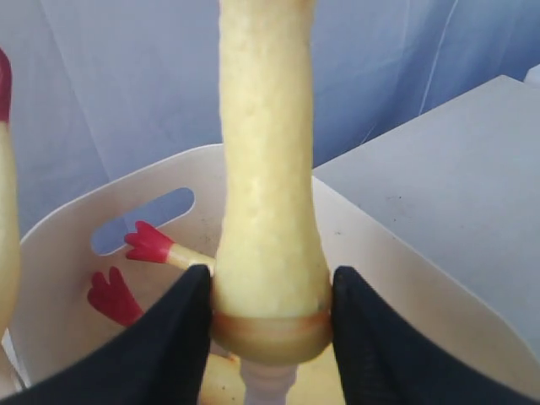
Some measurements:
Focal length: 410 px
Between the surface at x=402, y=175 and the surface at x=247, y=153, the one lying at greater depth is the surface at x=402, y=175.
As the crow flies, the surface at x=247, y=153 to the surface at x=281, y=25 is 33 millimetres.
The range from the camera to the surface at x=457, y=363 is 73 millimetres.
